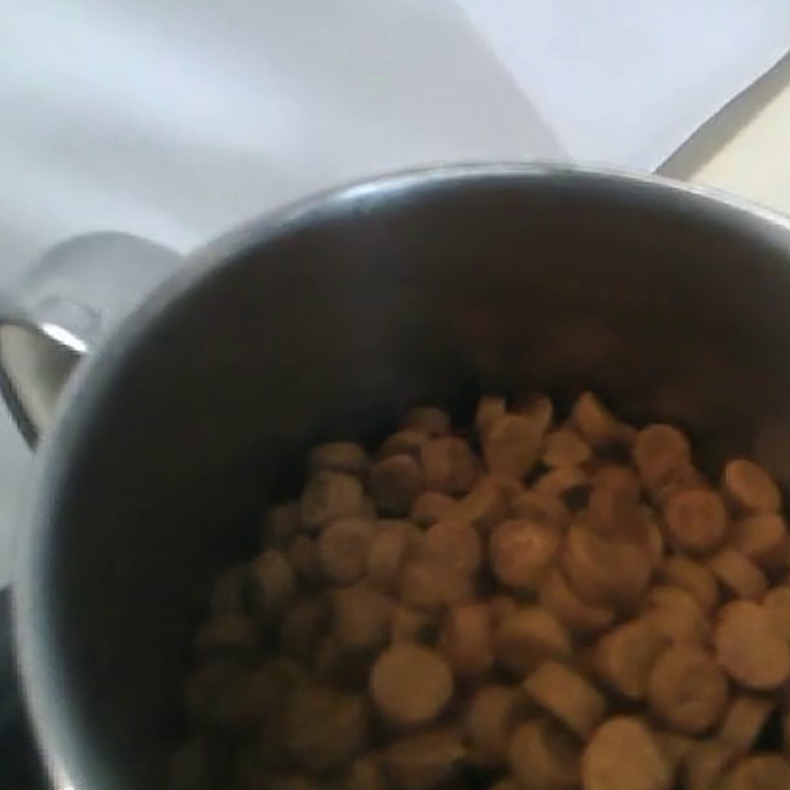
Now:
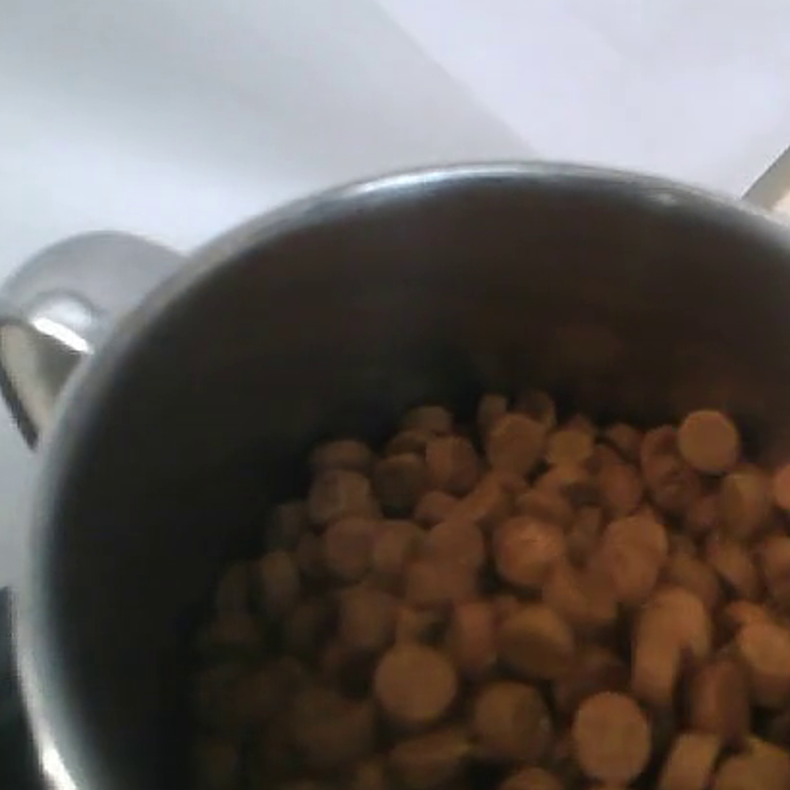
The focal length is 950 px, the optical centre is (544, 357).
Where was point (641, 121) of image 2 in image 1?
[599, 35]
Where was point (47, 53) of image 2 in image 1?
out of view
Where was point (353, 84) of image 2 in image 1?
out of view
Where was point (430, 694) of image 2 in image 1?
on the gripper
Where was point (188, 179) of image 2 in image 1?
[92, 11]
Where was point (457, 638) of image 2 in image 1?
on the gripper
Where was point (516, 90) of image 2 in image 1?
out of view
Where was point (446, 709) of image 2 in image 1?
on the gripper
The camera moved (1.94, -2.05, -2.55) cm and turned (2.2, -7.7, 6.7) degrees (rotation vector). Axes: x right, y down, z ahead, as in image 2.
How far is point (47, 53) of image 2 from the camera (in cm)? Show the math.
In image 1: out of view, so can't triangulate
Estimated depth ≈ 36.1 cm
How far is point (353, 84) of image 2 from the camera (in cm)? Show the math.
In image 1: out of view, so can't triangulate
Estimated depth ≈ 39.8 cm
